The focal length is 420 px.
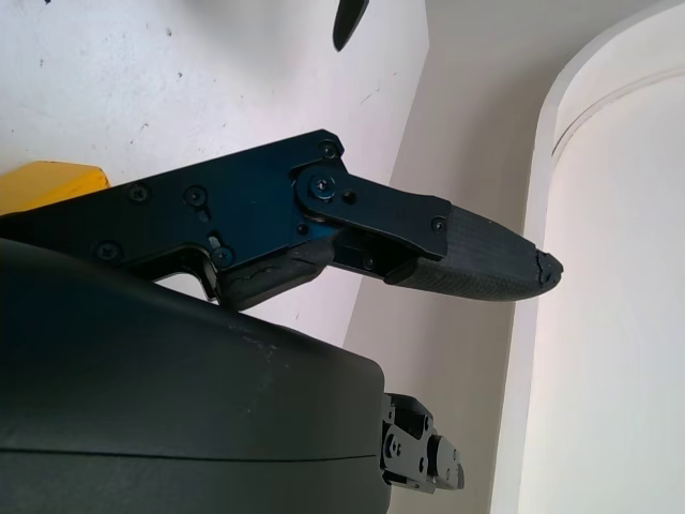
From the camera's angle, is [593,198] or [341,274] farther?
[593,198]

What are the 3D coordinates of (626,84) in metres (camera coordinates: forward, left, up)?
(0.917, -0.606, 0.384)

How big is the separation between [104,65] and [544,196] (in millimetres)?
684

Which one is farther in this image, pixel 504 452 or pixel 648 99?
pixel 648 99

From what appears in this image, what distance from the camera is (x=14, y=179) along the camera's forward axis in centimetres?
18.9

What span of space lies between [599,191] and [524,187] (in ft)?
0.469

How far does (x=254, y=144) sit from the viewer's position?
1.244 ft

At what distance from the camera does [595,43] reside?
82.5 centimetres

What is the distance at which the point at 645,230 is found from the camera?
77.9 centimetres

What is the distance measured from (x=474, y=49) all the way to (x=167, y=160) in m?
0.953

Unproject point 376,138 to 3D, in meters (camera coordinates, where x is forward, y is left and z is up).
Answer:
(0.687, -0.041, 0.195)

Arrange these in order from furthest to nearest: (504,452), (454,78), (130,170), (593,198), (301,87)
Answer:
1. (454,78)
2. (593,198)
3. (504,452)
4. (301,87)
5. (130,170)

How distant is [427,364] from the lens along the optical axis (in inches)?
30.95

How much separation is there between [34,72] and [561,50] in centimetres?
106.9

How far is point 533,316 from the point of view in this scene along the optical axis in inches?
25.12

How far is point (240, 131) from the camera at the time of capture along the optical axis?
1.173ft

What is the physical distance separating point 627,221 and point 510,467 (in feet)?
1.743

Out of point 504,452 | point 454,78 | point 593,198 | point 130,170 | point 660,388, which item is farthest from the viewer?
point 454,78

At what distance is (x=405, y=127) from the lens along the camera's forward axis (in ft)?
2.899

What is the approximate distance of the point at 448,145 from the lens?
3.168 ft

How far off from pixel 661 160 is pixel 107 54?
3.172 feet

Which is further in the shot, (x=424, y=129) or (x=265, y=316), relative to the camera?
(x=424, y=129)

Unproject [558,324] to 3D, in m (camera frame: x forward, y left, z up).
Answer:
(0.751, -0.371, -0.120)
